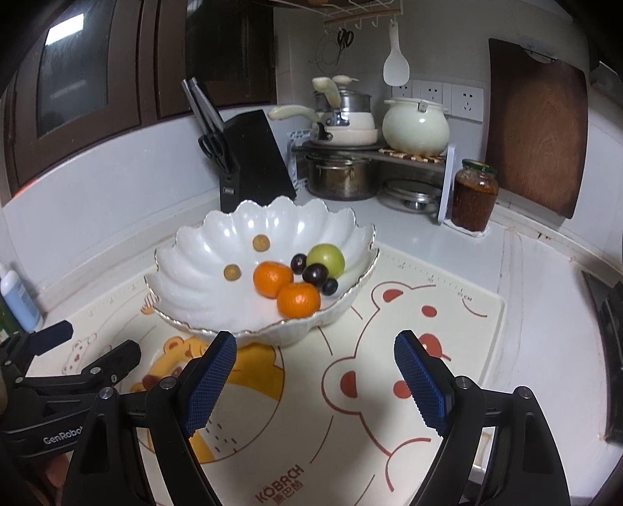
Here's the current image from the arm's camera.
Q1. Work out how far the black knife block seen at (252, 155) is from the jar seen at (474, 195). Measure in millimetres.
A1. approx 448 millimetres

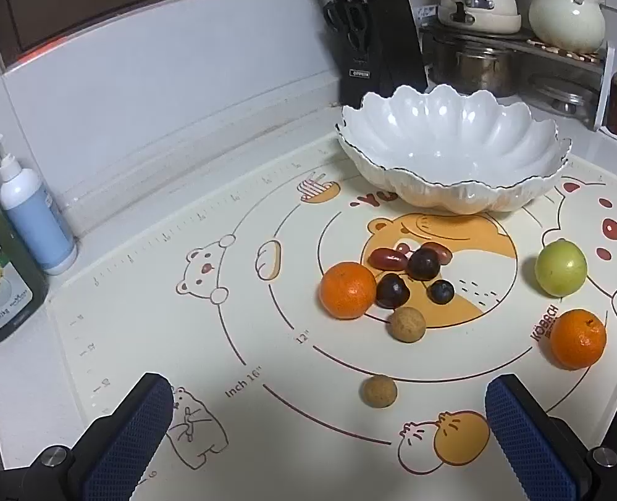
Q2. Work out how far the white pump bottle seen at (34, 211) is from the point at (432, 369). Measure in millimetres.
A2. approx 434 millimetres

